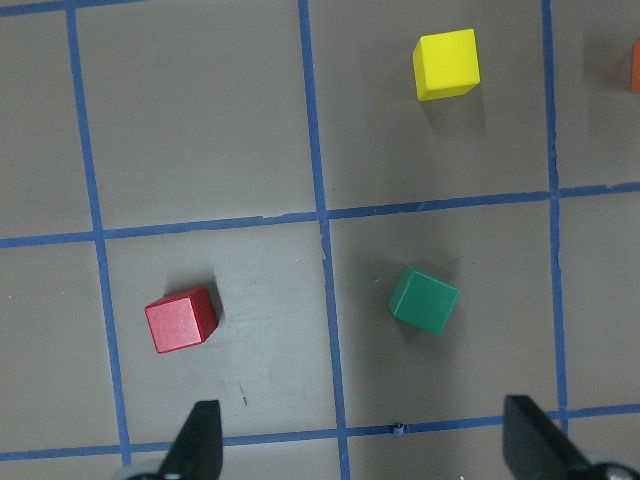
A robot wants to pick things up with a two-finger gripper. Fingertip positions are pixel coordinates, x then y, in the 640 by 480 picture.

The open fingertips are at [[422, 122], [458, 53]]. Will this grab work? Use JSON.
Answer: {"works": false, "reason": "finger_hits_object"}

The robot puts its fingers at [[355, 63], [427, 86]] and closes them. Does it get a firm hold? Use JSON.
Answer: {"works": false, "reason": "finger_hits_object"}

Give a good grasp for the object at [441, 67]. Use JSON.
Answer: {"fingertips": [[397, 56], [485, 74]]}

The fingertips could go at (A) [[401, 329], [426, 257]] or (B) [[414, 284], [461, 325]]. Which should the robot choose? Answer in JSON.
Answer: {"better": "A", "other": "finger_hits_object"}

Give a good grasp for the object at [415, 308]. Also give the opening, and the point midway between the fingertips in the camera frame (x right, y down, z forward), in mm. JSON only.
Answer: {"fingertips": [[414, 338], [433, 257]], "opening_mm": 87, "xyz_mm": [102, 61, 474]}

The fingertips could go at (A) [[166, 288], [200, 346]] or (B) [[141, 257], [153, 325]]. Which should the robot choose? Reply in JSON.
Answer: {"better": "A", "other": "finger_hits_object"}

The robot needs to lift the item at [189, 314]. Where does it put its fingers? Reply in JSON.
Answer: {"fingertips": [[174, 283], [193, 350]]}

